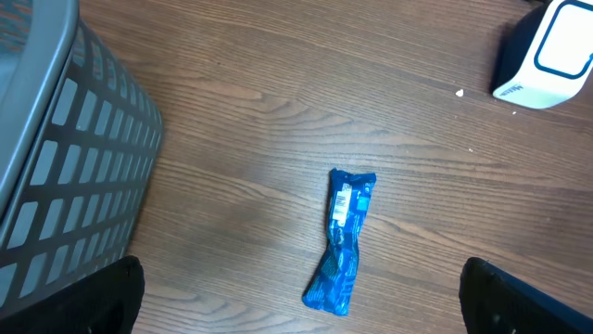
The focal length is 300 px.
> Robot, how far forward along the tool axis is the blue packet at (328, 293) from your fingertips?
about 20.3cm
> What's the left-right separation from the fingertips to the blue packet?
right by 3.9cm
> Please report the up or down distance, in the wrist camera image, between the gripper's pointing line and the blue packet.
down by 24.0cm
